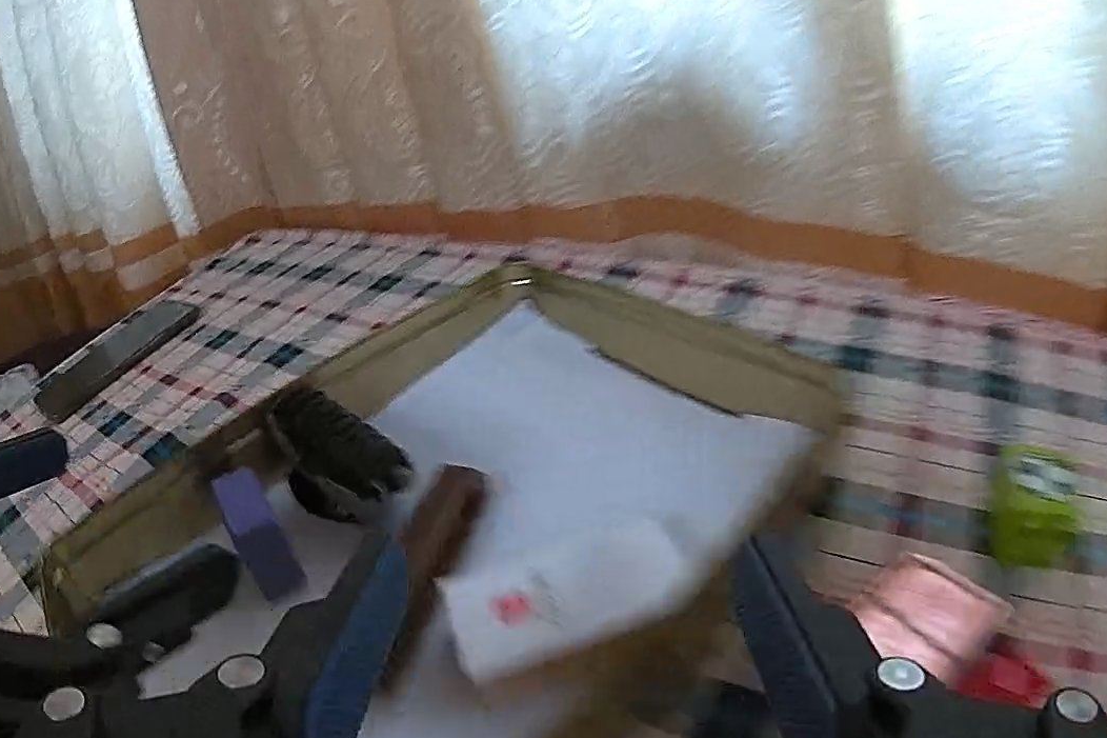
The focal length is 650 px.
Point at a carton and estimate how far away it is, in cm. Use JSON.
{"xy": [569, 604], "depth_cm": 19.0}
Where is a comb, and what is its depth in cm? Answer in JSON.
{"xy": [443, 525], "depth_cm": 22.6}
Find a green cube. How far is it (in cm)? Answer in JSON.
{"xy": [1032, 504], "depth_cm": 19.1}
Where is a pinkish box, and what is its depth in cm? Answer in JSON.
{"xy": [927, 604], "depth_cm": 18.3}
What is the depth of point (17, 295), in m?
0.909
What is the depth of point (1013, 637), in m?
0.179
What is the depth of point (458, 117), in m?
0.457
